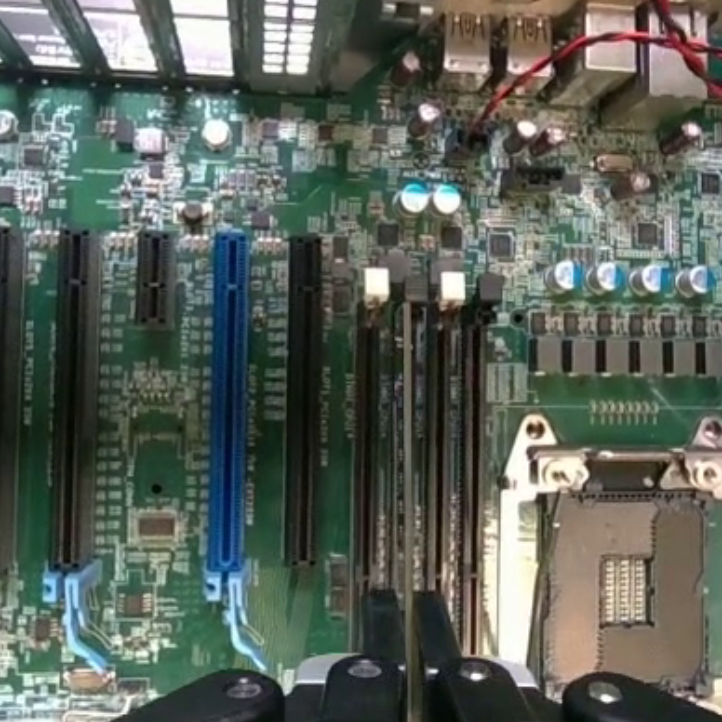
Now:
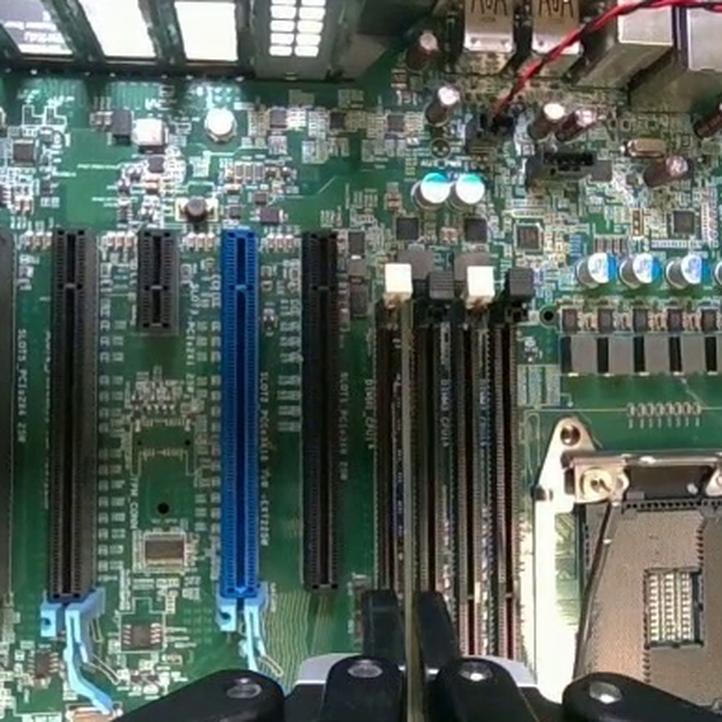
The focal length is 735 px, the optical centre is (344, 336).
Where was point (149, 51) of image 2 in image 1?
[151, 65]
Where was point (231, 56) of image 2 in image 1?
[228, 72]
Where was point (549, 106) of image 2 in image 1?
[522, 124]
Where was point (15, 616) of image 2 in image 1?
[19, 584]
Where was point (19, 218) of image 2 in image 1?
[28, 218]
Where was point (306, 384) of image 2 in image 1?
[290, 376]
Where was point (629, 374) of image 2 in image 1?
[592, 375]
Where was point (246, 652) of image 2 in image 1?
[229, 621]
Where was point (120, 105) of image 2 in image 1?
[123, 114]
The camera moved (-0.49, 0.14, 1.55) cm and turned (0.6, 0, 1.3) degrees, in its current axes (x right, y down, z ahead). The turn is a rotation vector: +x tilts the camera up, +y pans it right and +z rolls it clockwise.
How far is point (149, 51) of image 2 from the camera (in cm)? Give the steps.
Match in image 1: (151, 65)
Lens distortion: small
Corrected for the turn = (151, 65) rotated by (-0.6, 0, -1.3) degrees = (146, 78)
Disparity in y = 78 − 51 = 27 px
Pixels from centre = 78 − 336 = -258 px
Depth = (focal length × move down − pixels from centre × move ahead) / disparity = (735 × 0.14 − (-258) × 1.55) / 27 = (102.9 − (-399.9)) / 27 = 502.8 / 27 = 18.6 cm
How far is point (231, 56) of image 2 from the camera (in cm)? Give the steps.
Match in image 1: (228, 72)
Lens distortion: small
Corrected for the turn = (228, 72) rotated by (-0.6, 0, -1.3) degrees = (223, 83)
Disparity in y = 83 − 56 = 27 px
Pixels from centre = 83 − 336 = -253 px
Depth = (focal length × move down − pixels from centre × move ahead) / disparity = (735 × 0.14 − (-253) × 1.55) / 27 = (102.9 − (-392.15)) / 27 = 495.05 / 27 = 18.3 cm
